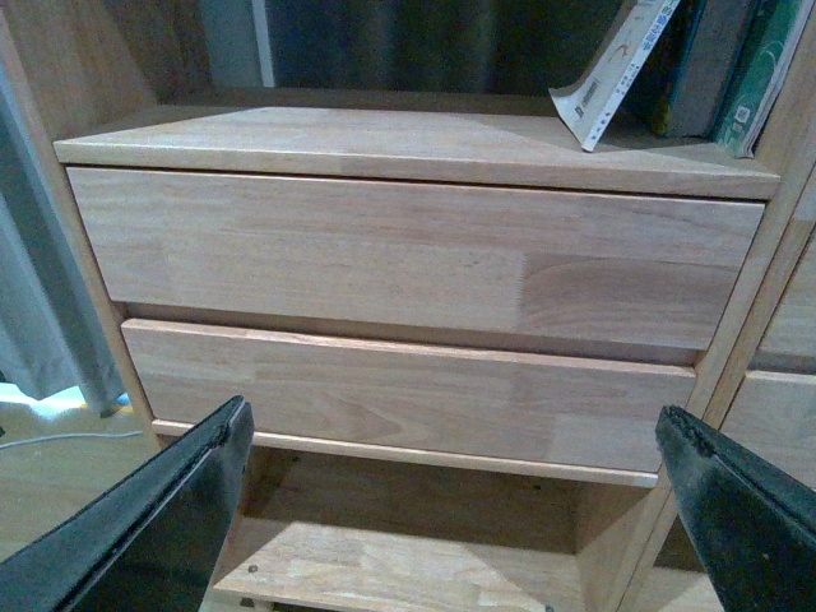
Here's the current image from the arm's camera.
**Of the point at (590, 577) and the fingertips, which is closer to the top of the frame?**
The fingertips are closer to the top edge than the point at (590, 577).

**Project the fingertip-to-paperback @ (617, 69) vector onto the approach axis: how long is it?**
About 14 in.

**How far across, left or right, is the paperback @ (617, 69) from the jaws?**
About 6 in right, I think.

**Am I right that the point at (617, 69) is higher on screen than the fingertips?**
Yes.

